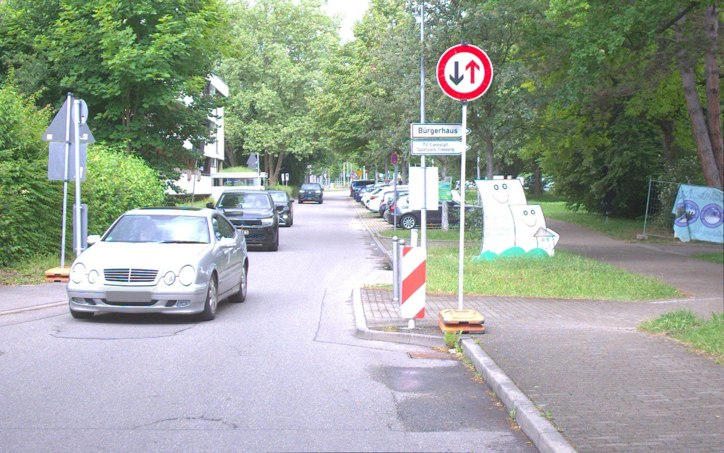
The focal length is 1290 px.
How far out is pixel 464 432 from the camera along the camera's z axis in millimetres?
8510

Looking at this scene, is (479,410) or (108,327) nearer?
(479,410)

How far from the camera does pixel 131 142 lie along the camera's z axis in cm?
3646

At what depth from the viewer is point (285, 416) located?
9017 millimetres

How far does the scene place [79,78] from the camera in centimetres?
3530

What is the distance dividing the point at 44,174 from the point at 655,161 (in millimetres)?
33256

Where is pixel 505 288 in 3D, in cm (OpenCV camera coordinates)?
(233, 106, 2070)

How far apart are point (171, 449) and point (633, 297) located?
1383 cm

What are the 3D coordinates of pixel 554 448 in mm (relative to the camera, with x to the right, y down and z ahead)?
(1132, 1301, 7485)

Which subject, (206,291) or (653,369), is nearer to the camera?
(653,369)

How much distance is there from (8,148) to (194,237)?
16.3 feet

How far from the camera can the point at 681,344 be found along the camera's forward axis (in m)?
12.2

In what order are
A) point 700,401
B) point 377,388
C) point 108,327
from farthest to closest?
point 108,327, point 377,388, point 700,401

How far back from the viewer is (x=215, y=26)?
116 feet

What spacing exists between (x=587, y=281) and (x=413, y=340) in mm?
9866

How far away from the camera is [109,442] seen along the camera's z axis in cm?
797

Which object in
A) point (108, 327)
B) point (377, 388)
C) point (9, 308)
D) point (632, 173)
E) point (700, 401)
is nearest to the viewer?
point (700, 401)

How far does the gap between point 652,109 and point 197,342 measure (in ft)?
106

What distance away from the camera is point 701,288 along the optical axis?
2365 centimetres

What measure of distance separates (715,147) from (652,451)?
120ft

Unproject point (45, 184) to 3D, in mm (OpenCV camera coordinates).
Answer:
(-5391, -647, 22169)

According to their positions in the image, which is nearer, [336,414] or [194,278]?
[336,414]

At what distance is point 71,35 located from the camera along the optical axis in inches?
1374
